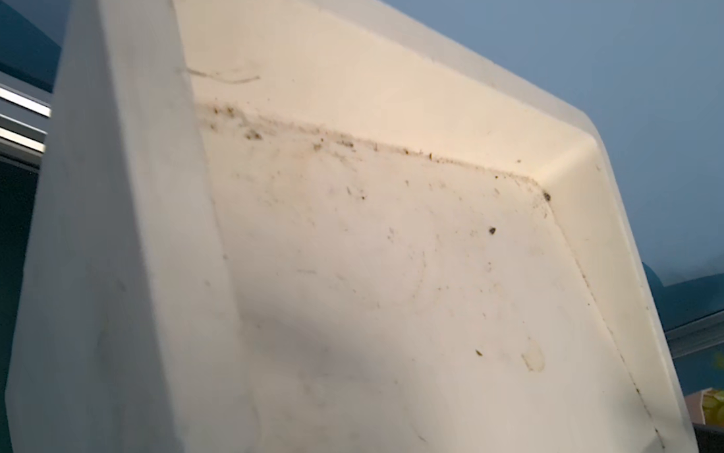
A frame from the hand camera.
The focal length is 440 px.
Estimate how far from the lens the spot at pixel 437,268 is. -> 18.3cm
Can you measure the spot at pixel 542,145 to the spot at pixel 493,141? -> 4.7cm
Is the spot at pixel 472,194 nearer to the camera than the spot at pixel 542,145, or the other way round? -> the spot at pixel 472,194
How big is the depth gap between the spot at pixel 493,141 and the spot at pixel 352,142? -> 5.9cm
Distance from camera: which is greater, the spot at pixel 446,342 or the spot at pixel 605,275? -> the spot at pixel 605,275
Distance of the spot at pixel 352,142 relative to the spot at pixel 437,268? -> 5.8cm
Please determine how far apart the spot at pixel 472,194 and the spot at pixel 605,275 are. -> 11.2cm
